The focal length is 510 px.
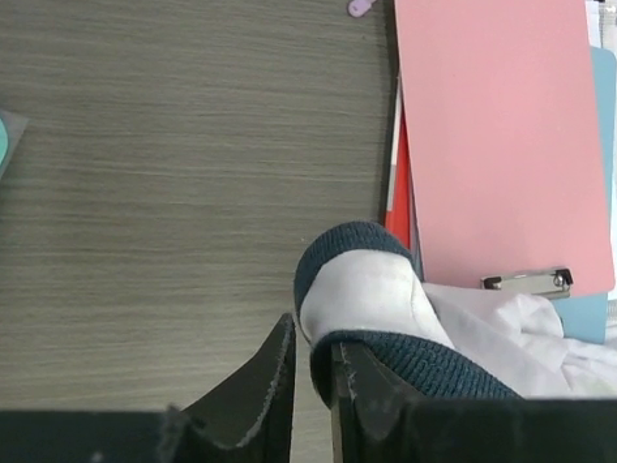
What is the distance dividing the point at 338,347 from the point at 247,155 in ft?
1.132

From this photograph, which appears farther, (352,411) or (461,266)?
(461,266)

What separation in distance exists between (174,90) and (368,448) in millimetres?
431

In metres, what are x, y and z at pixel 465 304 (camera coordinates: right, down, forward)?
(0.136, 0.064, 0.438)

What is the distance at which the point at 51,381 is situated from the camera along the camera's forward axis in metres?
0.392

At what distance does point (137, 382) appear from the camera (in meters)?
0.407

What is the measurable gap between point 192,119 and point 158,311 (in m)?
0.161

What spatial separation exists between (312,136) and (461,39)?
169 mm

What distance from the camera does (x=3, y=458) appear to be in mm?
32

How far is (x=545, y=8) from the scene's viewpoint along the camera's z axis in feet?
1.675

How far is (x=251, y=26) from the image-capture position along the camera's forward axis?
1.494 ft

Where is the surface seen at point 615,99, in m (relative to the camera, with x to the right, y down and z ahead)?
(0.321, -0.138, 0.528)

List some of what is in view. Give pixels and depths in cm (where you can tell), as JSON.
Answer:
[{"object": "white cloth", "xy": [481, 324]}, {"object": "pink clipboard", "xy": [501, 131], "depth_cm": 48.5}]

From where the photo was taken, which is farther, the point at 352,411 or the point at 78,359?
the point at 78,359

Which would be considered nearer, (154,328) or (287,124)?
(154,328)

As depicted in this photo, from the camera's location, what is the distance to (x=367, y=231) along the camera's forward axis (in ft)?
0.555

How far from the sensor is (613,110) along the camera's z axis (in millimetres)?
527

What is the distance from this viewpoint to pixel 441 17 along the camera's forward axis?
47.7cm
